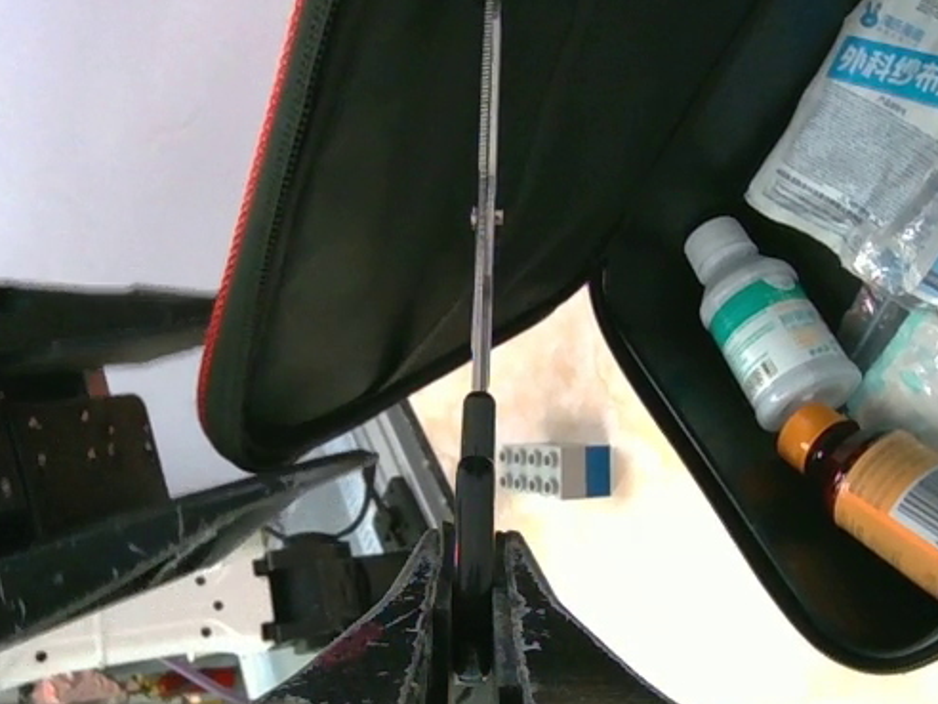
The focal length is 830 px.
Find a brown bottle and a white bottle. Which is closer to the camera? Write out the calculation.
Brown bottle: pixel (925, 516), depth ≈ 28.6 cm
White bottle: pixel (795, 372), depth ≈ 33.8 cm
Comparison: 28.6 < 33.8
Closer to the camera: brown bottle
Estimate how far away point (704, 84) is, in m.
0.332
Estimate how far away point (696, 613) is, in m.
0.454
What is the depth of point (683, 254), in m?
0.400
